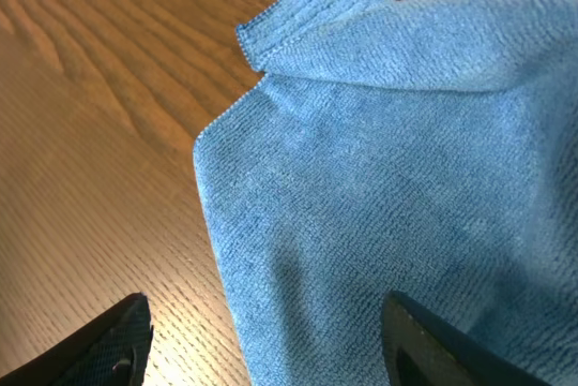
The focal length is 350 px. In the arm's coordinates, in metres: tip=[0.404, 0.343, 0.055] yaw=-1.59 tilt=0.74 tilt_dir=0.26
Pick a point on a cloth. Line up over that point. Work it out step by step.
Cloth: pixel (400, 166)
Spot straight below the gripper: (295, 308)
Error right in the picture ~ 0.049 m
Error up in the picture ~ 0.061 m
Picture right, in the arm's axes = (cos(yaw), sin(yaw)) = (cos(-1.59), sin(-1.59)) = (-0.019, -1.000)
Picture up, in the arm's axes = (-sin(yaw), cos(yaw)) = (1.000, -0.019)
Move = error right * picture right + error up * picture up = 0.049 * (-0.019, -1.000) + 0.061 * (1.000, -0.019) = (0.060, -0.050) m
Goal = tip + move = (0.404, 0.343) + (0.060, -0.050) = (0.464, 0.293) m
Distance to move = sqrt(0.060**2 + (-0.050)**2) = 0.078 m
Lined up before the move (within 0.02 m)? 0.078 >= 0.02, so no
